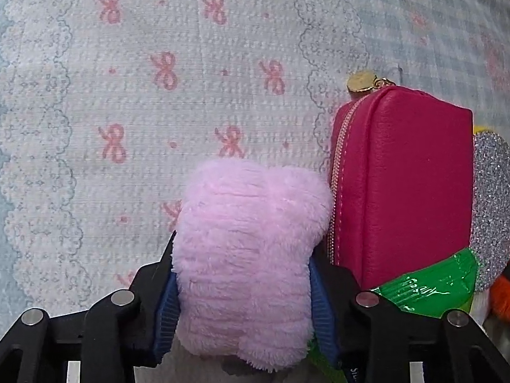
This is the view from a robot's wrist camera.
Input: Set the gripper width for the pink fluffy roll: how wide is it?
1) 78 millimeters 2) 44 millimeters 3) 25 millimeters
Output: 2)
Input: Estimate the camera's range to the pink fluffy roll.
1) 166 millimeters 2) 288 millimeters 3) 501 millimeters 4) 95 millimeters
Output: 4)
